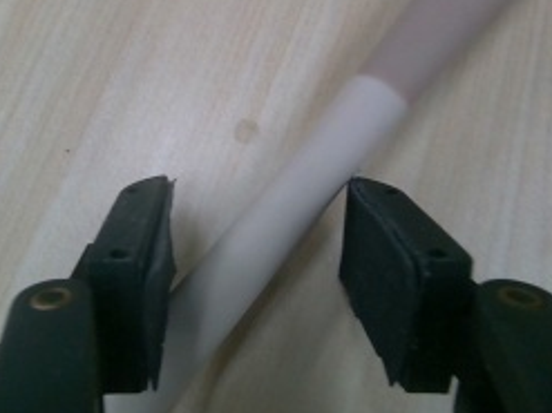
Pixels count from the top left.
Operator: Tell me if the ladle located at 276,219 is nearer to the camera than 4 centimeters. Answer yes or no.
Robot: no
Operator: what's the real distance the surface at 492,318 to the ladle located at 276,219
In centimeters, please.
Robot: Roughly 4.2 centimeters.
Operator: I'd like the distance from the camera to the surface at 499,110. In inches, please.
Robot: The surface at 499,110 sits about 5.1 inches away.
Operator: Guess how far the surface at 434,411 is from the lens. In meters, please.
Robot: I'd say 0.110 meters.
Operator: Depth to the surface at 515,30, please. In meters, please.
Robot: Looks like 0.135 meters.
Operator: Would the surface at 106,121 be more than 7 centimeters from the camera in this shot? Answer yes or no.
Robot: yes
